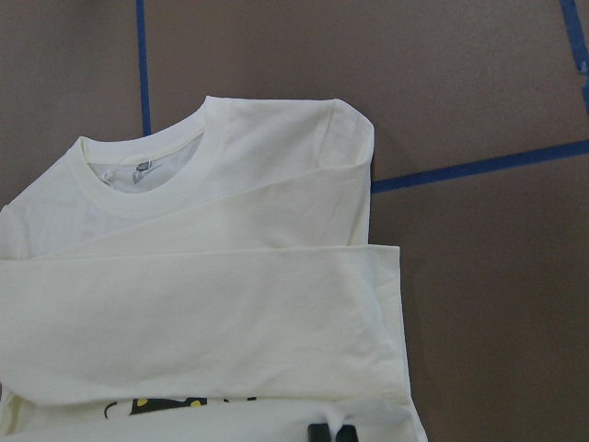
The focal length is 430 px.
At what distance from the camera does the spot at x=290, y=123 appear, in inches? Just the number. 15.4
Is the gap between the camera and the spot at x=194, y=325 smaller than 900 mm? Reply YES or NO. YES
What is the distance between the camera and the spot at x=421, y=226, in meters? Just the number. 0.343
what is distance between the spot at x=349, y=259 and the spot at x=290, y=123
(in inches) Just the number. 5.4
